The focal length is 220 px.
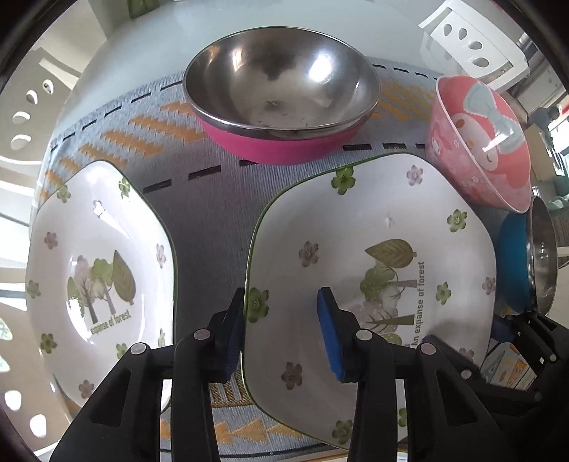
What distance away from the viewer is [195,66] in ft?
0.361

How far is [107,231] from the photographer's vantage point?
13.4 cm

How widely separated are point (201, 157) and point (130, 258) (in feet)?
0.310

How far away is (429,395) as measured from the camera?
0.042m

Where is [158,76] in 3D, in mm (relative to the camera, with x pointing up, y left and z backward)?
(190, 146, -175)

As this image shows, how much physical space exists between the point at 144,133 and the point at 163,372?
0.645 feet

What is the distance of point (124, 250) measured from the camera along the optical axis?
0.134m

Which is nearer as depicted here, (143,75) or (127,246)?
(127,246)

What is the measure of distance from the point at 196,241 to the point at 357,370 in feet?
0.409

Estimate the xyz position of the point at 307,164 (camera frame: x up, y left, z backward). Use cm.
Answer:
(5.4, -1.9, -15.5)

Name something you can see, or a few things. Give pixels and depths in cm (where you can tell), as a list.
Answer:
- magenta-sided steel bowl (280,89)
- matching plate (99,267): 13.1 cm
- pink cartoon bowl (479,141)
- white table (142,53)
- woven mat (206,213): 14.7 cm
- blue-sided steel bowl (512,263)

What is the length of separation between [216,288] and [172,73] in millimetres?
241

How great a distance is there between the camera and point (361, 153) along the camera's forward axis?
159 millimetres

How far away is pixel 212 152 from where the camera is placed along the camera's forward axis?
156 mm

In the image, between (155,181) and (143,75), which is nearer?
(155,181)

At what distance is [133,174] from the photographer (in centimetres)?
15.1

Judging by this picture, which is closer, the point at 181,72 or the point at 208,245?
the point at 208,245

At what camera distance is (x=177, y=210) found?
14.6cm
